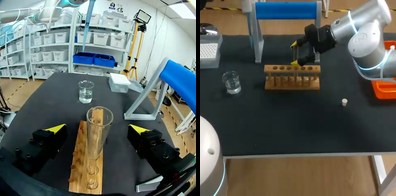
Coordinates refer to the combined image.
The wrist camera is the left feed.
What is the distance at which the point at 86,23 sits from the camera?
0.132 metres

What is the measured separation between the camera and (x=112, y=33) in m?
1.234

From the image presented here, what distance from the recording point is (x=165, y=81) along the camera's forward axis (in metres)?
0.187

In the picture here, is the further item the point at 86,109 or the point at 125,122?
the point at 86,109

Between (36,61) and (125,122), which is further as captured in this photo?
(36,61)

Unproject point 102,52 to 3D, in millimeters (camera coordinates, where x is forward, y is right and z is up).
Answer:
(1998, 120, 1156)

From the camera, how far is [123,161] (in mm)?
195

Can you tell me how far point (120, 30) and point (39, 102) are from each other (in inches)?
69.52

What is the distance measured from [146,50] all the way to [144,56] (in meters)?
0.208

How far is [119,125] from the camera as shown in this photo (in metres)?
0.304

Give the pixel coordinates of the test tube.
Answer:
(98, 122)

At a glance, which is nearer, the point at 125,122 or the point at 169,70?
the point at 169,70

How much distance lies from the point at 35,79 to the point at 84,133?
2.575m

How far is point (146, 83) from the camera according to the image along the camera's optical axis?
2.422 metres

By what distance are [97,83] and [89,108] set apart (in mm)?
222

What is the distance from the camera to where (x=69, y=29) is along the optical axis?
1528 millimetres

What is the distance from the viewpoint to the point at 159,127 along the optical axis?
302 mm

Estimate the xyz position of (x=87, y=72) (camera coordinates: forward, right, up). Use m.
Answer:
(1.936, -0.233, 0.583)
